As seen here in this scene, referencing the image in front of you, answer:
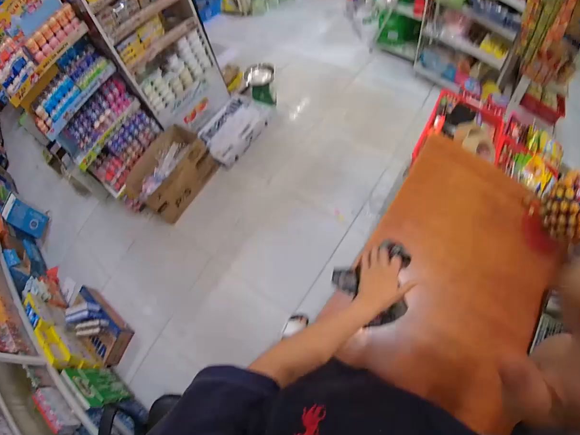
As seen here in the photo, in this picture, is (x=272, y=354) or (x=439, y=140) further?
(x=439, y=140)

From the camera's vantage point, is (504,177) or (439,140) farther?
(439,140)

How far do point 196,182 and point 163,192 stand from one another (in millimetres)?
261

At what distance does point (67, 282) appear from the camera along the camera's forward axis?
1539 mm

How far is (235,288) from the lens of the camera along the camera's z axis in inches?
54.27

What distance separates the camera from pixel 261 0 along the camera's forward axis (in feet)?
7.178

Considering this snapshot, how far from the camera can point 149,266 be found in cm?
147.5

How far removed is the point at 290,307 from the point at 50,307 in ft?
4.598

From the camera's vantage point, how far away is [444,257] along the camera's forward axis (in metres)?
0.533

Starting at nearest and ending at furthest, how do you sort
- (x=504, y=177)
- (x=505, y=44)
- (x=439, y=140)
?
1. (x=504, y=177)
2. (x=439, y=140)
3. (x=505, y=44)

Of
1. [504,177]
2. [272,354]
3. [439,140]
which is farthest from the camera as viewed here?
[439,140]

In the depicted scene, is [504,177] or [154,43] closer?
[504,177]

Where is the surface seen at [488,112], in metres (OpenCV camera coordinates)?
(0.687, -0.368, 0.806)

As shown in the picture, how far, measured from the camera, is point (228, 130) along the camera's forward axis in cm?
158.9

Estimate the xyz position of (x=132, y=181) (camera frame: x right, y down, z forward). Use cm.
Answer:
(-87.6, -19.4, 146.1)

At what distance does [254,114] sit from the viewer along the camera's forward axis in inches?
64.27

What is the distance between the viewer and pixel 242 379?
0.285 metres

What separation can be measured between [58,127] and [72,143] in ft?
0.833

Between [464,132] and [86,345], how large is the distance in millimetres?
1888

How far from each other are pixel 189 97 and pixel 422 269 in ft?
4.801

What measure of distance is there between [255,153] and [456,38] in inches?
52.35

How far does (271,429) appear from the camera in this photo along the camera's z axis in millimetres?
194

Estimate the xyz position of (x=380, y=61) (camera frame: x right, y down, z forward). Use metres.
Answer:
(0.641, -1.137, 1.841)
